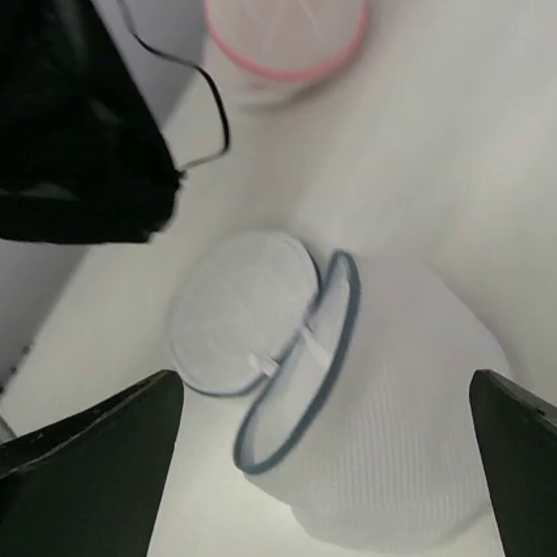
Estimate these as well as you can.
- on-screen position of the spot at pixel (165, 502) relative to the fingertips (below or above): below
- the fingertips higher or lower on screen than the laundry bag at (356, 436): higher
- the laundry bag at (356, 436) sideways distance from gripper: 1.4 centimeters to the right
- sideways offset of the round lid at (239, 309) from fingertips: 8.7 centimeters to the left
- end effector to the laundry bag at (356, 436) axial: 4.2 centimeters
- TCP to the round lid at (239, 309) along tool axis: 23.2 centimeters
